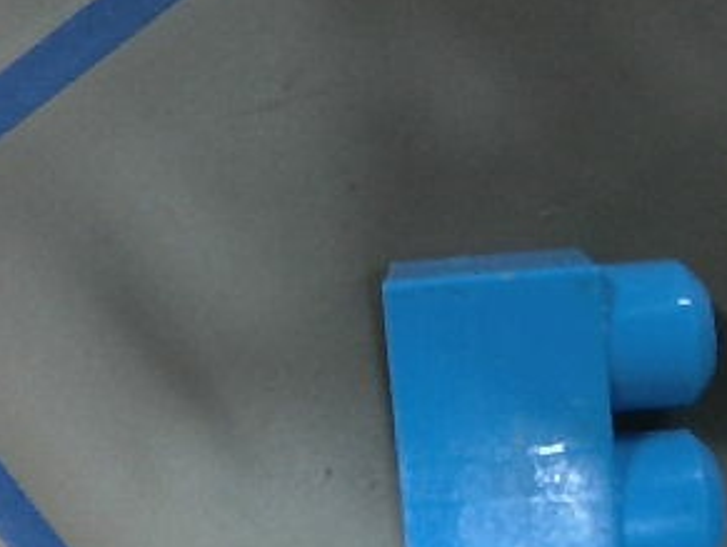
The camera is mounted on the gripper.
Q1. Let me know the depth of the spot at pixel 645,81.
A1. 8.5 inches

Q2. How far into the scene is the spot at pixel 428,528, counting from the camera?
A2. 7.9 inches

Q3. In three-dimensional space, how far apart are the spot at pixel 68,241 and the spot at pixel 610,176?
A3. 4.2 inches

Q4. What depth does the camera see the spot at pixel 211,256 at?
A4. 9.0 inches

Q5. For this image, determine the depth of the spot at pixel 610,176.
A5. 8.7 inches

